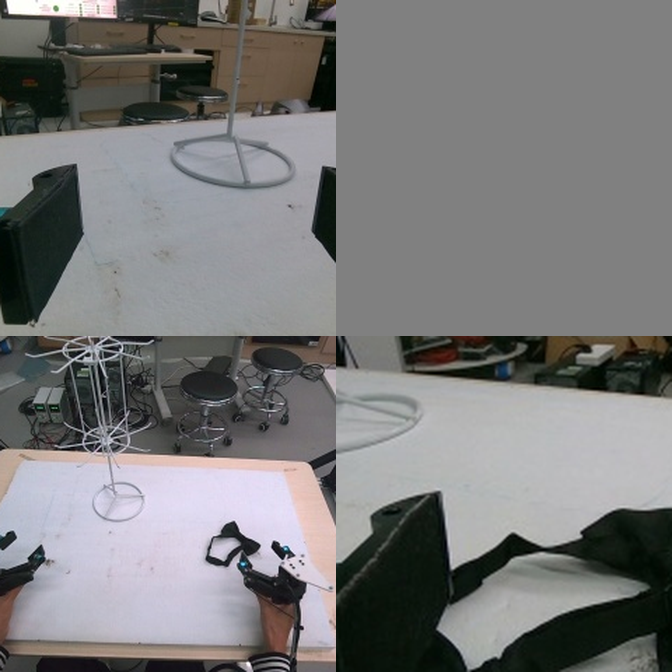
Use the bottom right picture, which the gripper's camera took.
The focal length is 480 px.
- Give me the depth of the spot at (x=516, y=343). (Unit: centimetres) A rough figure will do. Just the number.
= 339
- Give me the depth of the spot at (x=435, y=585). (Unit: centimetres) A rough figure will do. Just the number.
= 10
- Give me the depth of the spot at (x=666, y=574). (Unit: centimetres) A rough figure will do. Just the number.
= 18
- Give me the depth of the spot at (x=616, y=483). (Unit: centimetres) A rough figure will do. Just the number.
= 28
